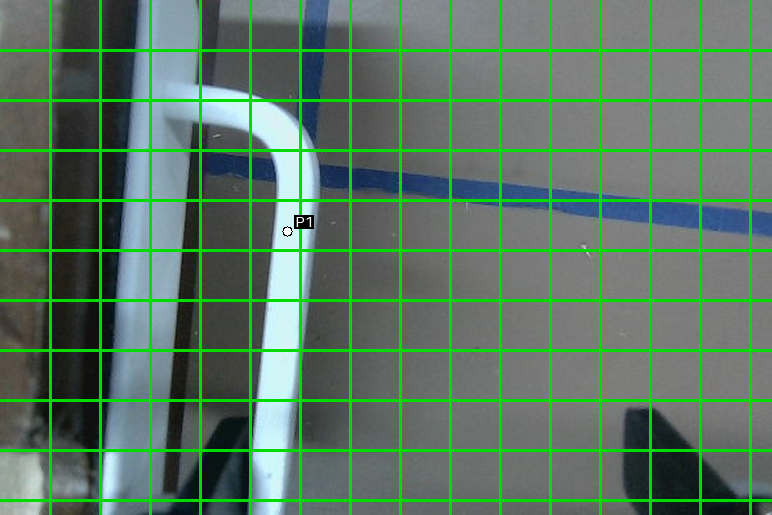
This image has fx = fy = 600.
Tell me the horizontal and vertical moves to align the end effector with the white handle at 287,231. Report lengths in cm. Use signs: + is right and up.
-3.5, +5.6

